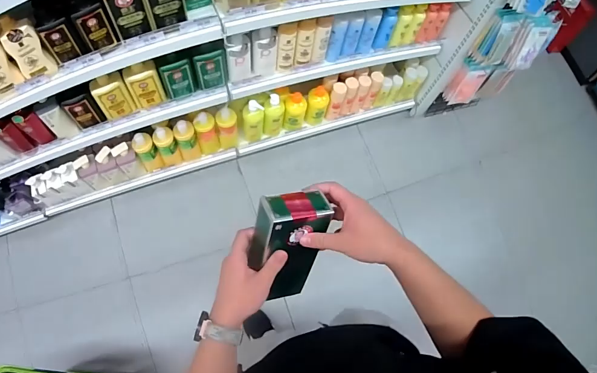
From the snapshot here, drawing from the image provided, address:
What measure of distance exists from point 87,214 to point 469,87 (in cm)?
173.2

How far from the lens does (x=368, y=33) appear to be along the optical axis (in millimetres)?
1159

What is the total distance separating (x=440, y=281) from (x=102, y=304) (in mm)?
1363

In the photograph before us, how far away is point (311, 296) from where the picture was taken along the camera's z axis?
1.444 m

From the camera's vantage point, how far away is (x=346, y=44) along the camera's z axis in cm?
119.7

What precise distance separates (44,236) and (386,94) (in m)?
1.609

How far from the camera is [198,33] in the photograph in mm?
859

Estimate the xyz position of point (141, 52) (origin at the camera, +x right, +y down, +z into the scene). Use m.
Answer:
(-0.378, -0.341, 0.824)

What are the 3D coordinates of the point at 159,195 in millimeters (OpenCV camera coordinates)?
(-576, 38, 1475)

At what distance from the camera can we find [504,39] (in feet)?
3.714

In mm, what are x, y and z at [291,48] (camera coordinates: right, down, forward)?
(-11, -426, 1099)

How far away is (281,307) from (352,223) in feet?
3.234

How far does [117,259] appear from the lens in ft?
4.550

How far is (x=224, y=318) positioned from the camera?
46.6cm

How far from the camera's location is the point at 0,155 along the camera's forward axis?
35.15 inches

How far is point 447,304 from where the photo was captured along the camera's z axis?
43.1 centimetres

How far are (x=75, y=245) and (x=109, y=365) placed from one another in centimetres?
53.5

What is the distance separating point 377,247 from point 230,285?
200mm
